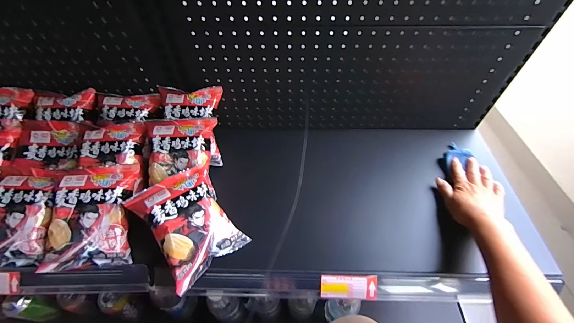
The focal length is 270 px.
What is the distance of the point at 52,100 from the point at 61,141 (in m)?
0.10

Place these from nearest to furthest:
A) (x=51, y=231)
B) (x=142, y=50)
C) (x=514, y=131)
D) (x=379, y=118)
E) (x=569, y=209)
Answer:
(x=51, y=231) < (x=142, y=50) < (x=379, y=118) < (x=569, y=209) < (x=514, y=131)

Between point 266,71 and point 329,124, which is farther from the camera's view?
point 329,124

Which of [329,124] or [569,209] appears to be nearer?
[329,124]

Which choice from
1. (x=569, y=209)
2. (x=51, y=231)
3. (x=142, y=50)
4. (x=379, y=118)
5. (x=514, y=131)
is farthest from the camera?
(x=514, y=131)

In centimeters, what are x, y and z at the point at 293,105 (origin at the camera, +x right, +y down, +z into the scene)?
(1.5, -12.9, 61.2)

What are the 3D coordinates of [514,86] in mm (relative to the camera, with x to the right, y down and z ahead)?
(1072, -355, 1258)

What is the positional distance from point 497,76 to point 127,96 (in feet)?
2.56

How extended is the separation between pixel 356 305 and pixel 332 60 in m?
0.50

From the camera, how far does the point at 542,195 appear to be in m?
1.07

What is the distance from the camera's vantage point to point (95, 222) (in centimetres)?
44.0

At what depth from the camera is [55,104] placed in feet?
1.85

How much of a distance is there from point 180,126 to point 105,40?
0.21 m

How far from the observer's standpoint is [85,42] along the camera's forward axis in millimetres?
500

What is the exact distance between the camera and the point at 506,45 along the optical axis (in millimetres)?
495

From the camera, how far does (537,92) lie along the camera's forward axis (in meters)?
1.20

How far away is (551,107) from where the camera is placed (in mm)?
1146

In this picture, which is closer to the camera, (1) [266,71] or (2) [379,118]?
(1) [266,71]

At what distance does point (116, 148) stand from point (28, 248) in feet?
0.68

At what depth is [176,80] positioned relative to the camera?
1.889 ft

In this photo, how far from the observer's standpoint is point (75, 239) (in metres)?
0.44

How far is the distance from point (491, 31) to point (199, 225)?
610mm

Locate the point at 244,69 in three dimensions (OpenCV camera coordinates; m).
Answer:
(-0.086, -0.188, 0.542)
